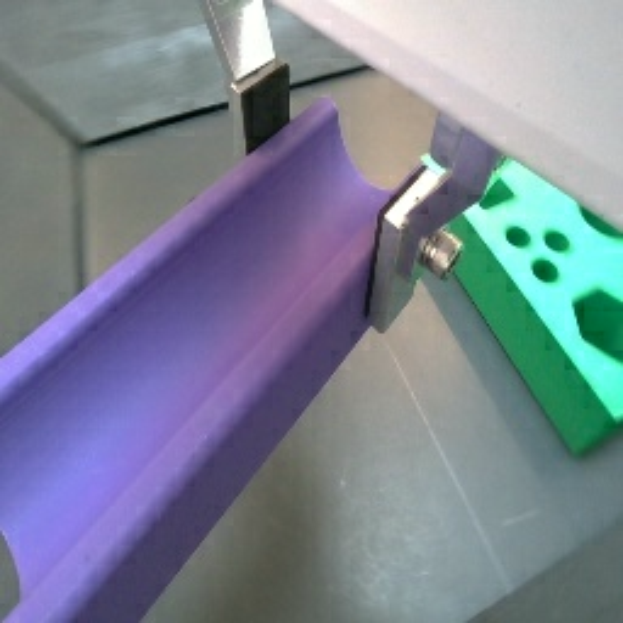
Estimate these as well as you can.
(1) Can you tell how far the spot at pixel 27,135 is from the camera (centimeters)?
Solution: 42.2 cm.
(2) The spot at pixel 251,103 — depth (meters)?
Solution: 0.150 m.
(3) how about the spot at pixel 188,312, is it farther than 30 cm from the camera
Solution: No.
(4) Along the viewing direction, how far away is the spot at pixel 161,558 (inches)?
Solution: 4.2 in.
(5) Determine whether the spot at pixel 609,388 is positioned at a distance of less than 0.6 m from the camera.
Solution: Yes.
